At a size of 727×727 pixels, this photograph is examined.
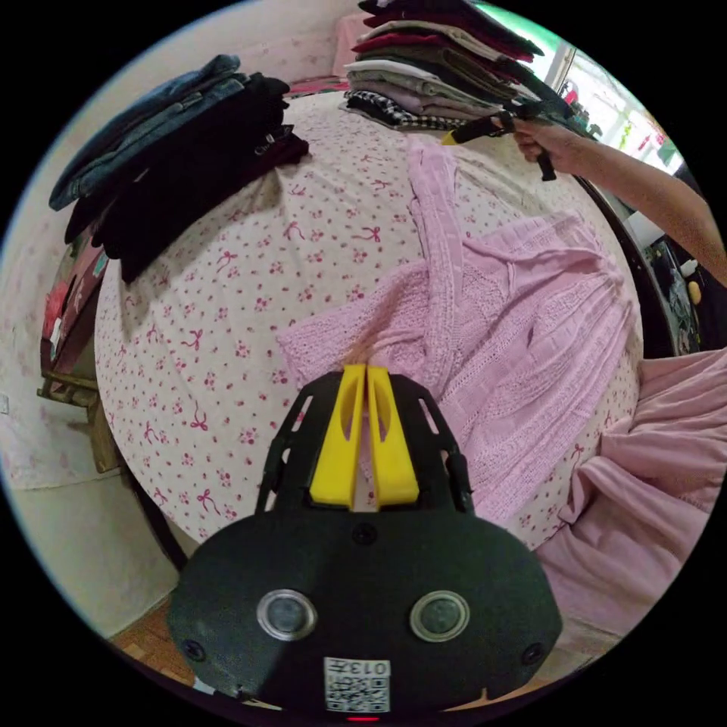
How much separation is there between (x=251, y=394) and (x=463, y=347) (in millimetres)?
231

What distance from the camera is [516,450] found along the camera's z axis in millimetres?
178

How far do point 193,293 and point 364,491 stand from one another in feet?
1.105

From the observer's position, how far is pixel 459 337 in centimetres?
20.7

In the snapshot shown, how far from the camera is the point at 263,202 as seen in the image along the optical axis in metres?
0.255

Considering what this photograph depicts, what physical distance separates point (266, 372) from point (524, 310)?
0.313m

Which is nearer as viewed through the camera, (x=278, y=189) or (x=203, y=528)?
(x=203, y=528)

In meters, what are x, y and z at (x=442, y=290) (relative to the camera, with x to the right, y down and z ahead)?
(0.079, -0.084, 0.207)

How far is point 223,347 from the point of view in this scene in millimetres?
218

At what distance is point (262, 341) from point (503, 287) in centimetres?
29.1

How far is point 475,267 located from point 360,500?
293 mm

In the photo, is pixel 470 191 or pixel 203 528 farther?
pixel 470 191

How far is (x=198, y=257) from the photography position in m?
0.240

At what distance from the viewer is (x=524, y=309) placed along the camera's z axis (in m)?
0.217

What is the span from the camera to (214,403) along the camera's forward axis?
20.8 cm

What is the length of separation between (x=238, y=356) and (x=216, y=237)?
0.702 feet

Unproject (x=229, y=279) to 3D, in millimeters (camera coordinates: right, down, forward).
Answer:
(-182, -120, 232)

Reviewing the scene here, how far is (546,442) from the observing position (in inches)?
7.22

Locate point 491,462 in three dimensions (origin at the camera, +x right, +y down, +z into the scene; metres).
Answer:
(0.122, 0.090, 0.177)

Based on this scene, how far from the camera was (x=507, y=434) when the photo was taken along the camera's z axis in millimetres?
184
